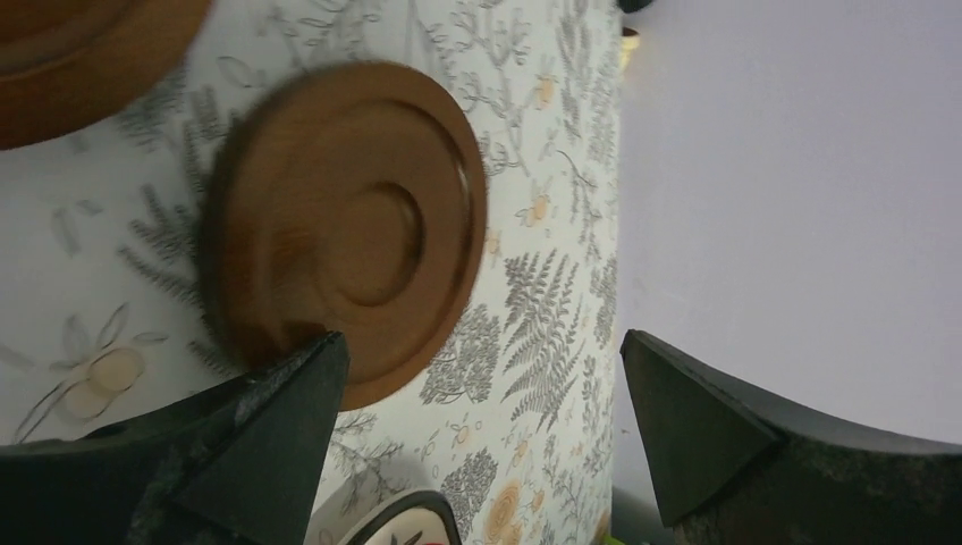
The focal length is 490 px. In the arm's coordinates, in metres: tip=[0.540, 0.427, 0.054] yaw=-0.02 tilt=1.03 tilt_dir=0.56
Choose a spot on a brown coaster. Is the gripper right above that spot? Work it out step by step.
Brown coaster: pixel (342, 239)
Where the gripper would land: (396, 307)
Gap right in the picture ≈ -0.019 m
Gap up in the picture ≈ 0.030 m
Picture right, in the arm's axes = (cos(yaw), sin(yaw)) = (cos(-0.02), sin(-0.02)) = (1.000, -0.020)
Picture up, in the arm's axes = (-sin(yaw), cos(yaw)) = (0.020, 1.000)
Move = gap right * picture right + gap up * picture up = -0.019 * (1.000, -0.020) + 0.030 * (0.020, 1.000) = (-0.018, 0.030) m
Goal = tip + move = (0.540, 0.427) + (-0.018, 0.030) = (0.522, 0.457) m
Length of the move = sqrt((-0.018)^2 + 0.030^2) = 0.035 m
Lined up (within 0.02 m)? 0.035 >= 0.02, so no
